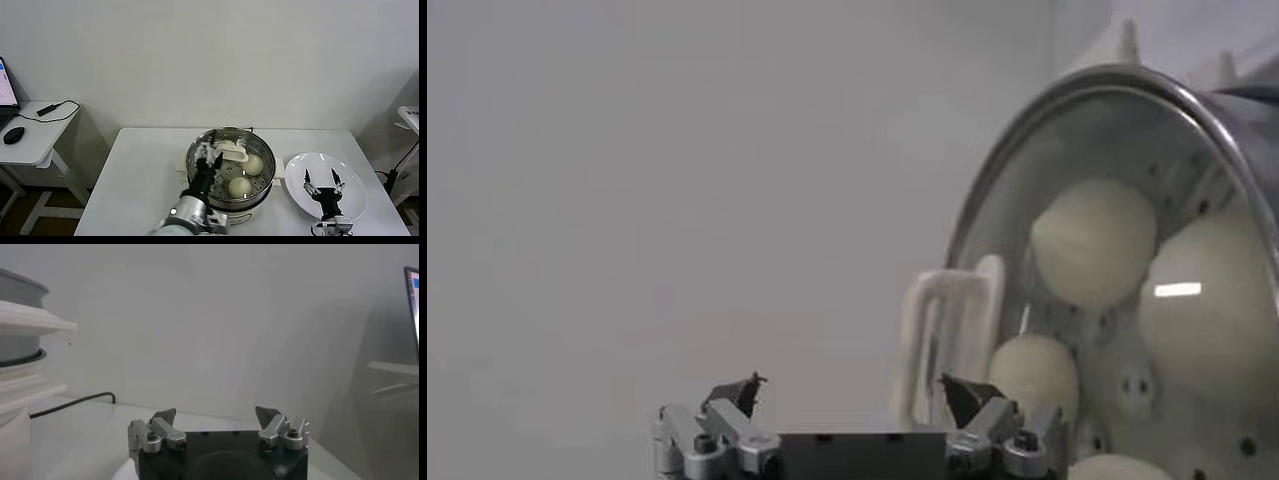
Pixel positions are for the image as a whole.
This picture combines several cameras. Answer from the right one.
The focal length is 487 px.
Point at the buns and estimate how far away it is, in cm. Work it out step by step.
Location: (1092, 241)
Endpoints: (1052, 290), (1141, 193)
Span in pixels = √((1141 - 1052)² + (290 - 193)²) = 132 px
Real span ≈ 6.9 cm
Distance = focal length · real span / span in pixels = 487 · 6.9 / 132 = 25.5 cm
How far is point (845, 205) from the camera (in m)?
0.622
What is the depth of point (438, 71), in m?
0.560
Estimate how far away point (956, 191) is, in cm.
64.6
